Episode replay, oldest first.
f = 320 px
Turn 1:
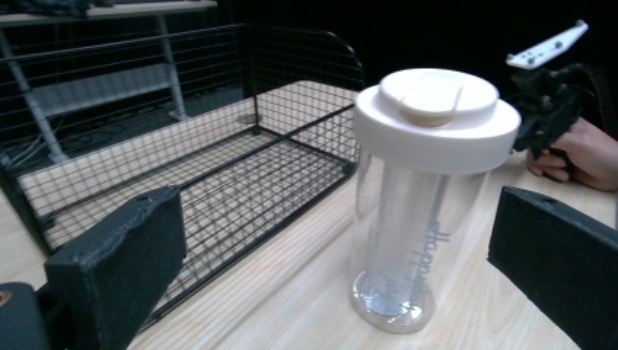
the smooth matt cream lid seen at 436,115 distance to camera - 0.138m
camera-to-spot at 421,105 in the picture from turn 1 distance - 0.141m
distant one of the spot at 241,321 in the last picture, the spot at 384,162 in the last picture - the spot at 241,321 in the last picture
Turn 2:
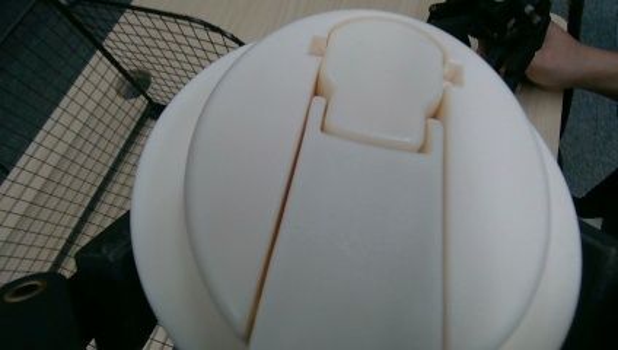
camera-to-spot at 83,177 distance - 0.376m
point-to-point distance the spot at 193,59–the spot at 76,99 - 0.164m
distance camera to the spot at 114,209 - 0.356m
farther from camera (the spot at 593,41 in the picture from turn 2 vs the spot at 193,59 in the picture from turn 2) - the spot at 593,41 in the picture from turn 2
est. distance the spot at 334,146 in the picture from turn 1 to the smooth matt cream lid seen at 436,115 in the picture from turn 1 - 0.341m
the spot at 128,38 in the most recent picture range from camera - 0.452m
